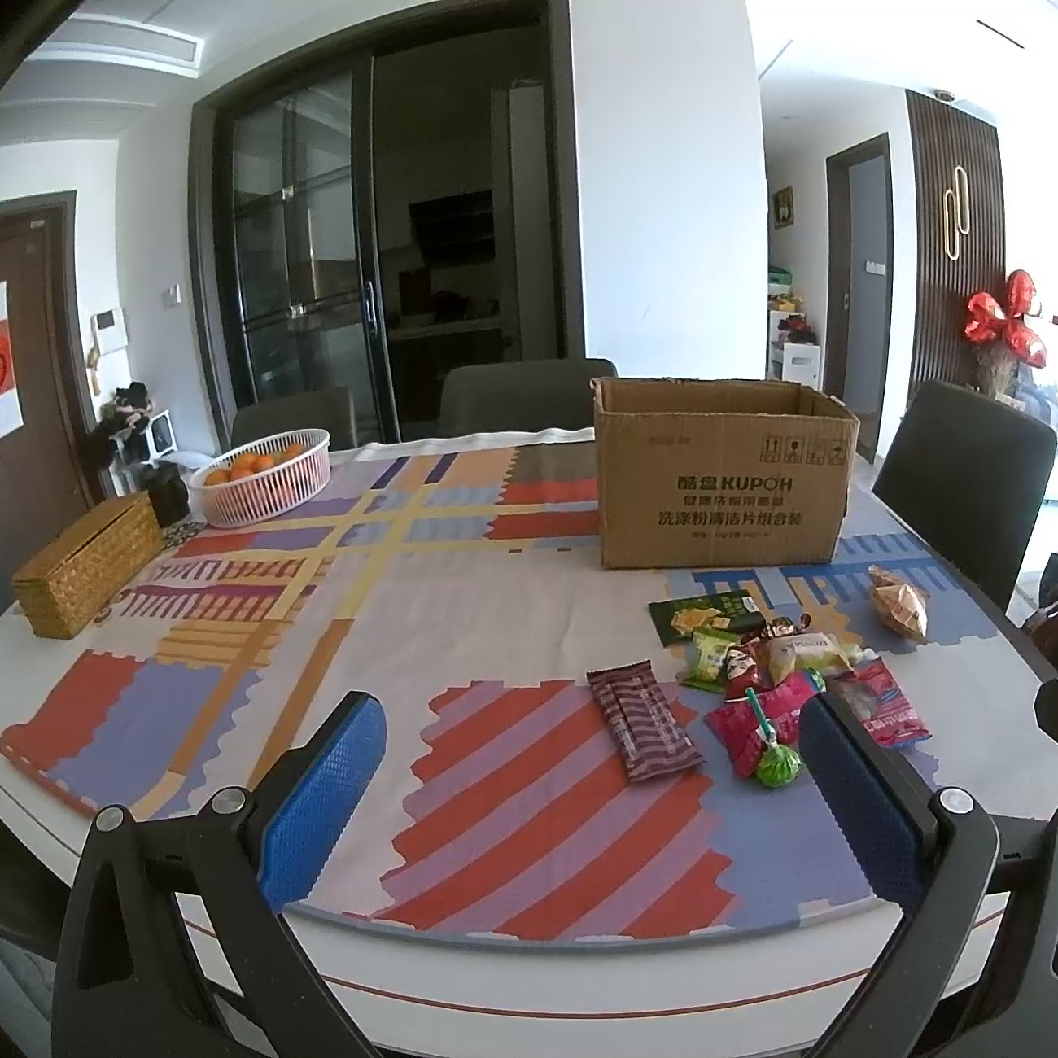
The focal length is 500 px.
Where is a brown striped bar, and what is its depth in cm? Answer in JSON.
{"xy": [645, 723], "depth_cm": 29.8}
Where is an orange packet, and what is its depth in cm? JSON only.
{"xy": [898, 602], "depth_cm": 34.6}
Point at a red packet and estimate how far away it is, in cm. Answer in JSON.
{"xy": [881, 713], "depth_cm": 27.4}
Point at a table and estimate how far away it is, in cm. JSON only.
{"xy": [597, 977], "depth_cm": 16.7}
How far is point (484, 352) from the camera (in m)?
3.25
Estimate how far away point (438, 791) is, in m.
0.26
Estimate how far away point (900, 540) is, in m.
0.49
